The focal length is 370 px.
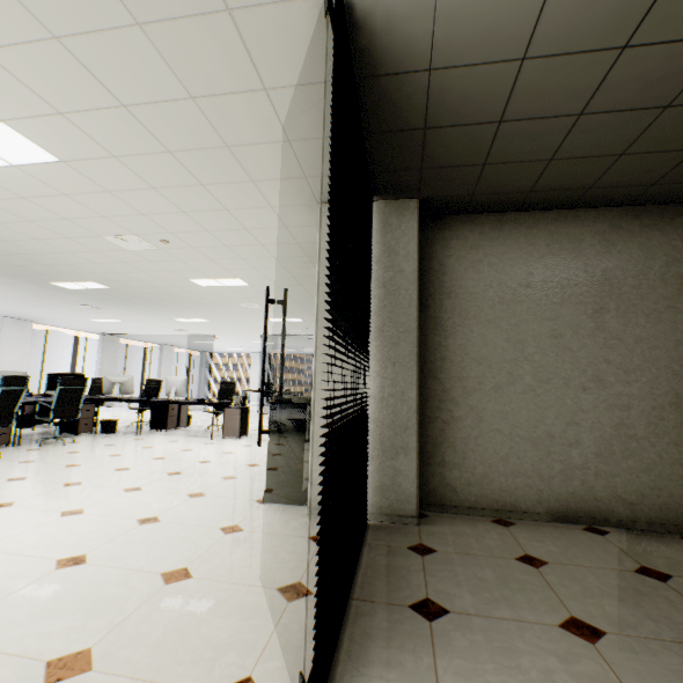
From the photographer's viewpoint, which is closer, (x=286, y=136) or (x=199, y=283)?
(x=286, y=136)

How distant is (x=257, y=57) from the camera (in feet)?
6.76

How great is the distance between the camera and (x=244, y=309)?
9381mm

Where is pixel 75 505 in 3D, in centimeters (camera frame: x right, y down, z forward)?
(-248, 153, 343)

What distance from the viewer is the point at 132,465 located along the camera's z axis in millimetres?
5042

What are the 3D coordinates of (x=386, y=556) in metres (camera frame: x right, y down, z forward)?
(0.31, 1.51, 2.63)

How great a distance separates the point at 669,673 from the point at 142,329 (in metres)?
15.0

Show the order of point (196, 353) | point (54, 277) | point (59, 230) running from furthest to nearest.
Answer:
point (196, 353) > point (54, 277) > point (59, 230)

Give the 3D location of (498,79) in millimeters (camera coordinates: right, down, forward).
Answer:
(925, -1551, 2185)

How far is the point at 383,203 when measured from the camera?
3650 mm

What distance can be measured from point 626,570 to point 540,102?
314 cm

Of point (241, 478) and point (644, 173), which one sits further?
point (241, 478)

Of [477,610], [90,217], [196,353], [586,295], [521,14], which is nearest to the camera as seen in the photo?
[521,14]

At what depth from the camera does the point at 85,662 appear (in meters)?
1.55

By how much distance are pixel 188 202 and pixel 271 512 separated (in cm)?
317

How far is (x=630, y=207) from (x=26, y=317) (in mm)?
15183

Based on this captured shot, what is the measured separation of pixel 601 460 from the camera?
11.3 ft

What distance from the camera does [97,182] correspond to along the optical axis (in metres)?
3.42

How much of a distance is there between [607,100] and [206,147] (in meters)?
2.78

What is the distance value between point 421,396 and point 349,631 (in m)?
2.26

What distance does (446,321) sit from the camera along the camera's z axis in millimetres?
3815

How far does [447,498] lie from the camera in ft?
11.9
